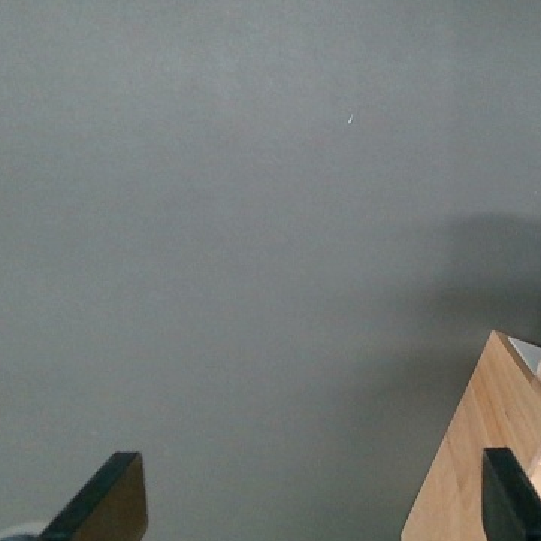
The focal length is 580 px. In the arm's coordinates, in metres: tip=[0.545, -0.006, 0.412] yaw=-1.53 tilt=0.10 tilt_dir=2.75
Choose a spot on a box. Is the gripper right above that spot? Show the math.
Box: at (458, 498)
Where the gripper would land: (360, 255)
Error right in the image ≈ 0.087 m
Error up in the image ≈ -0.204 m
Image right, in the arm's axes = (cos(yaw), sin(yaw)) = (cos(-1.53), sin(-1.53)) = (0.041, -0.999)
Image up, in the arm's axes = (-sin(yaw), cos(yaw)) = (0.999, 0.041)
Move = error right × image right + error up × image up = 0.087 × (0.041, -0.999) + (-0.204) × (0.999, 0.041) = (-0.200, -0.095) m
Target = tip + move = (0.545, -0.006) + (-0.200, -0.095) = (0.345, -0.101) m
Length of the move = √((-0.200)² + (-0.095)²) = 0.221 m
Lined up (within 0.02 m)? 0.221 ≥ 0.02, so no
